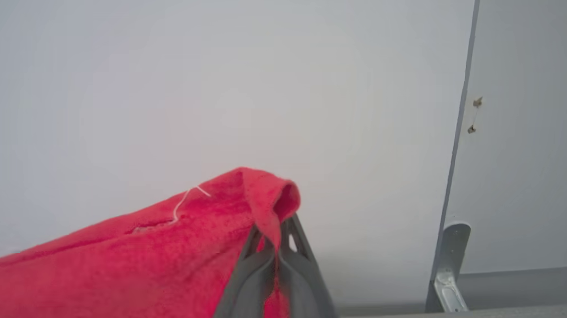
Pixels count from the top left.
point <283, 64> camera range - 27.2 cm
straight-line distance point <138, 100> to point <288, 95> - 15.8 cm
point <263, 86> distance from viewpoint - 28.0 cm
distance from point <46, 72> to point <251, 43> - 22.8 cm
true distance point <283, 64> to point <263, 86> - 2.9 cm
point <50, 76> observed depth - 28.9 cm
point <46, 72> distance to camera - 28.9 cm
